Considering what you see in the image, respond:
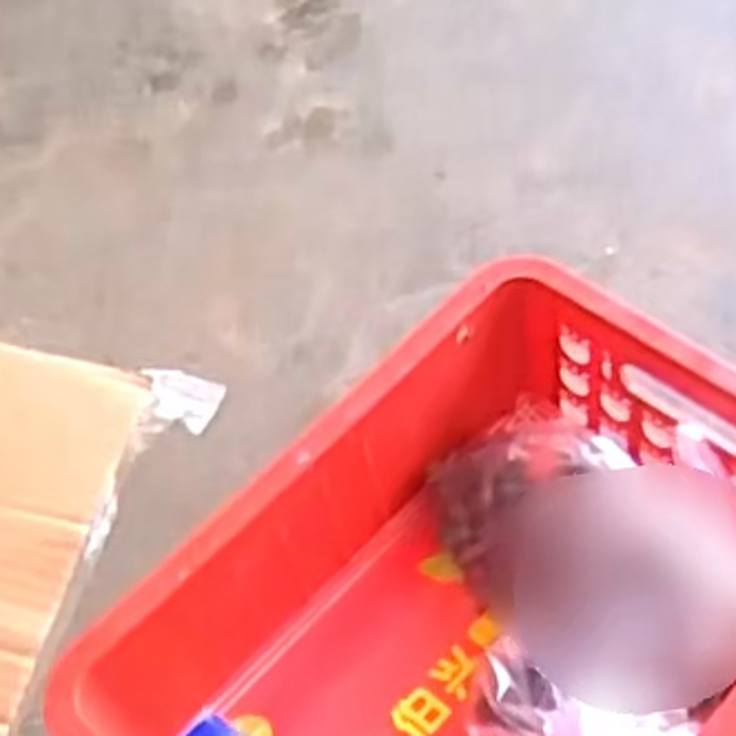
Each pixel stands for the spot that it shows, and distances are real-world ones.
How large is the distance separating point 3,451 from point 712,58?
0.662 meters

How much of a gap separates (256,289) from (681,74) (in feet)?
1.255

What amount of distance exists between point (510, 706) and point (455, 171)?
48.0 centimetres

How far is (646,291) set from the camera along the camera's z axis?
0.902 metres

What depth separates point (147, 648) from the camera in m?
0.625

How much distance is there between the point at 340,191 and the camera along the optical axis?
987mm

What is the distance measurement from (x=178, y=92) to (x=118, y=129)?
0.201 feet

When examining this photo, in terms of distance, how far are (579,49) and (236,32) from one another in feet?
0.997

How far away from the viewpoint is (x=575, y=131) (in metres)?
0.993

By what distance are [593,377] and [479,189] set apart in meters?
0.285

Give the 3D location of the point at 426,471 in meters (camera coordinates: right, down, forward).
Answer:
(0.034, 0.060, 0.730)

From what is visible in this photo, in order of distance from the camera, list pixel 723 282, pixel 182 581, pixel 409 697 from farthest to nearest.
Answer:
pixel 723 282, pixel 409 697, pixel 182 581

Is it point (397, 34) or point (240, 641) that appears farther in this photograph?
point (397, 34)

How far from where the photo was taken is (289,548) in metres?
0.675

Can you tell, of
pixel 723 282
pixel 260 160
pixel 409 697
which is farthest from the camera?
pixel 260 160

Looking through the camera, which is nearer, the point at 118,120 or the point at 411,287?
the point at 411,287

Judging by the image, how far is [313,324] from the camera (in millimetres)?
915

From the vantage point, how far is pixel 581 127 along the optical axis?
0.997 m

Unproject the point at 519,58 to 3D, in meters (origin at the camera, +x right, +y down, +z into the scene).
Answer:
(0.127, -0.257, 1.052)

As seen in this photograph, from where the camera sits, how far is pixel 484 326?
0.713 m

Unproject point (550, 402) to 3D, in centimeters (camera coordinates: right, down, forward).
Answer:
(10.9, 2.0, 74.4)

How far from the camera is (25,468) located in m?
0.627
